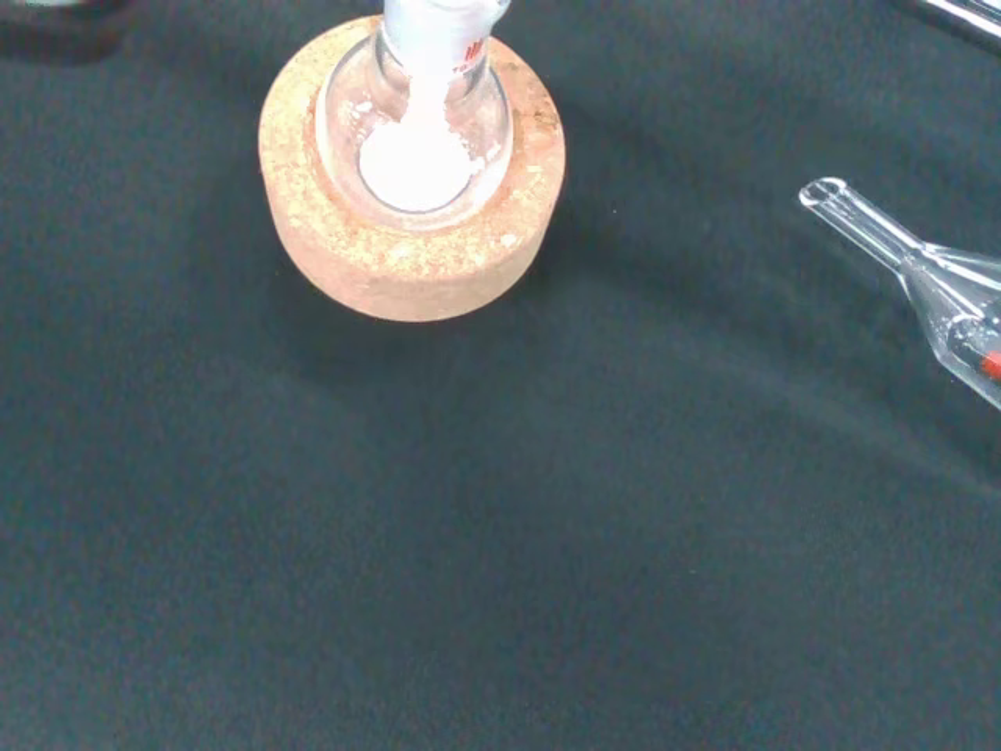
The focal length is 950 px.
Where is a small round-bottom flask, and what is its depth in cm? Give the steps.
Pixel: (415, 133)
Endpoints: (316, 115), (510, 115)
Apparent size = 510 - 316 = 194 px
Real size ≈ 4.8 cm
Depth = focal length · real size / apparent size = 950 · 4.8 / 194 = 23.5 cm
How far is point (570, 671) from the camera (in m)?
0.239
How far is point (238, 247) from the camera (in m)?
0.263
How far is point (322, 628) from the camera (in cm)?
23.5
